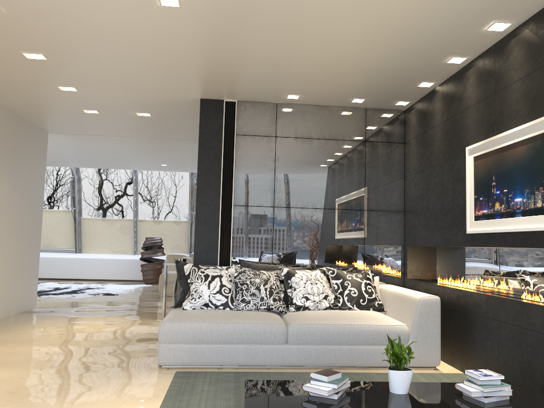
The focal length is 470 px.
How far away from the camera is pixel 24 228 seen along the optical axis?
7156mm

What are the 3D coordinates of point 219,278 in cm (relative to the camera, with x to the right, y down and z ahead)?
(-55, 77, 488)

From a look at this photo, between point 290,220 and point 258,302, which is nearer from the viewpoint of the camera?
point 258,302

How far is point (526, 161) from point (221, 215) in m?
3.38

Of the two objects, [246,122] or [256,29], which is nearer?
[256,29]

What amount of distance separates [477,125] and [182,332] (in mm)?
3243

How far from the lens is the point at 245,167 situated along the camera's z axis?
19.0 ft

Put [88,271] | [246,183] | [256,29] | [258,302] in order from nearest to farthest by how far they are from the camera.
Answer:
[256,29] → [258,302] → [246,183] → [88,271]

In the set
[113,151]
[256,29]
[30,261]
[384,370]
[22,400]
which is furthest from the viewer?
[113,151]

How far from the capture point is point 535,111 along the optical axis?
11.4ft

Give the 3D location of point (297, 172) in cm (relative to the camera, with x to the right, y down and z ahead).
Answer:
(31, -39, 585)

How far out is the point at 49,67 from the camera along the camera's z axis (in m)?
4.90

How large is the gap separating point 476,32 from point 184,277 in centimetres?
364

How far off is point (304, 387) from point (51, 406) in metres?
1.72

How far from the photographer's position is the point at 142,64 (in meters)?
4.75

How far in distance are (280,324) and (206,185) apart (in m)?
2.13

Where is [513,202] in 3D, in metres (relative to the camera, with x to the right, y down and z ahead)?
(1.89, -0.01, 3.67)

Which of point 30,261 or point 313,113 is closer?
point 313,113

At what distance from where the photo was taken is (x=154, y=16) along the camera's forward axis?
3731 millimetres

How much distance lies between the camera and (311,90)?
538cm

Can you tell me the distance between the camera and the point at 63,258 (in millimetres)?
12758

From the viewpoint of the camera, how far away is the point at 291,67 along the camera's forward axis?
15.5 ft

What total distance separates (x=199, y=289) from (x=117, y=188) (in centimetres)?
913
